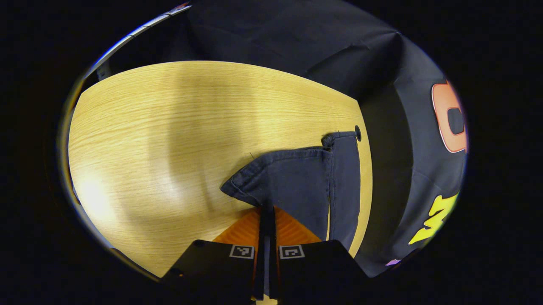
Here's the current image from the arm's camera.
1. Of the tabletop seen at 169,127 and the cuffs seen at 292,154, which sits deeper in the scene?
cuffs
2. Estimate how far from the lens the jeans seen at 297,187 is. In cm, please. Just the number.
19.2
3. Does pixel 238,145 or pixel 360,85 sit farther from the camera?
pixel 360,85
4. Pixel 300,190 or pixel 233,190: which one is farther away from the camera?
pixel 300,190
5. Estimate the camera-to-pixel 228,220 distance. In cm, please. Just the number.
13.8
